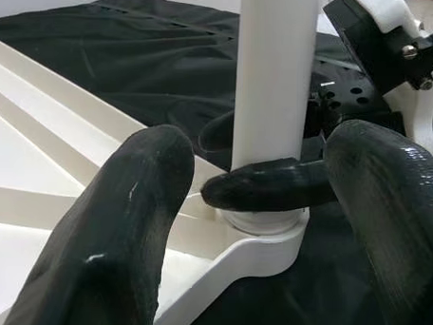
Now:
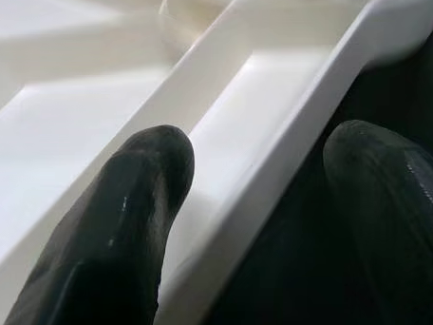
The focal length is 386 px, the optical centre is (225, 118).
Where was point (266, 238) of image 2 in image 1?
out of view
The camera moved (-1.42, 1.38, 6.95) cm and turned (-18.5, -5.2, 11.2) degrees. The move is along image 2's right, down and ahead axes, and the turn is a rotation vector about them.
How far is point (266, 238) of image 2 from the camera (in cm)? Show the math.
Same point in image 1: out of view, so can't triangulate
Depth: about 12.1 cm
